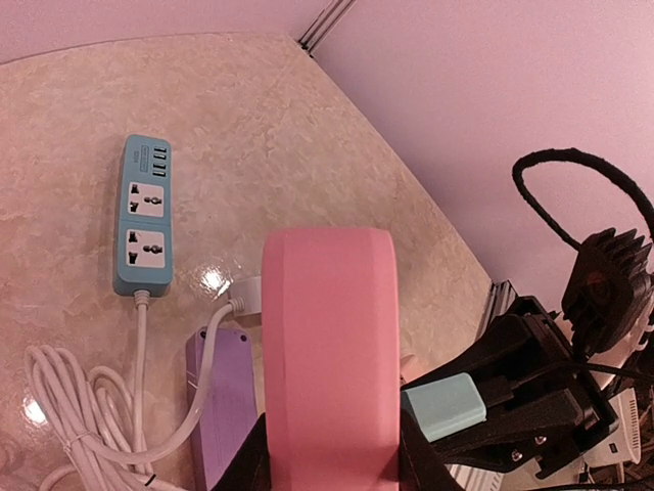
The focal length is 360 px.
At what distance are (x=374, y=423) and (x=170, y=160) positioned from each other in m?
0.331

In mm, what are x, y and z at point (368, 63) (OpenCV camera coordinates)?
(91, -411, 743)

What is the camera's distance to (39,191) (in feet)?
0.834

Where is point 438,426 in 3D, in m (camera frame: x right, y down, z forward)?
(0.046, 0.075, 0.134)

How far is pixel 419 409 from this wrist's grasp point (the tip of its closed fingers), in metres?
0.064

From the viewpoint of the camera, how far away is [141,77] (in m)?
0.391

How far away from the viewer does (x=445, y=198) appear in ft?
2.569

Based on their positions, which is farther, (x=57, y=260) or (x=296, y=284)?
(x=57, y=260)

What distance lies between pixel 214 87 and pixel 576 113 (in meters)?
0.650

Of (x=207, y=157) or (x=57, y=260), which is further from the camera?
(x=207, y=157)

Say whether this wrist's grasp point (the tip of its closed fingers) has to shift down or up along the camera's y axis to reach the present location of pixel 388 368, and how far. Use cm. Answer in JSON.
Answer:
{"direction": "up", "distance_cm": 2.4}

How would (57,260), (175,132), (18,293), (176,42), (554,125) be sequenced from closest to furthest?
(18,293), (57,260), (175,132), (176,42), (554,125)

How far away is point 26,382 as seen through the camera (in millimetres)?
189

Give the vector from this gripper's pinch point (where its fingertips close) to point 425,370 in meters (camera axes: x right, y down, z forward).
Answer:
(0.132, 0.120, 0.368)

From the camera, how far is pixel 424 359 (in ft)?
1.548

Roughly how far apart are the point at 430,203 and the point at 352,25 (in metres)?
0.444

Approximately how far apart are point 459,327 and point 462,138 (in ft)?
1.294

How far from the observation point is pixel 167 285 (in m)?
0.277

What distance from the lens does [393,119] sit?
0.770 m

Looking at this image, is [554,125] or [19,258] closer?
[19,258]

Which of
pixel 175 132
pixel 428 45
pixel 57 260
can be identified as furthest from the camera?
pixel 428 45

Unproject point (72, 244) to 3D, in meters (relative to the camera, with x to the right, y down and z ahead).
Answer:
(-0.222, -0.001, 0.259)

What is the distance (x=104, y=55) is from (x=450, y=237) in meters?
0.669

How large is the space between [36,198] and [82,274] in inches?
3.45

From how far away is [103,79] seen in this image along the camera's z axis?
35.1 cm

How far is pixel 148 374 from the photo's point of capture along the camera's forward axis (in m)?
0.256

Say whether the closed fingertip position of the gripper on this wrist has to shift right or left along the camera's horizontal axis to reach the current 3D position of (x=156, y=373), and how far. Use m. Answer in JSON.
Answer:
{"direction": "left", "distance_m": 0.141}
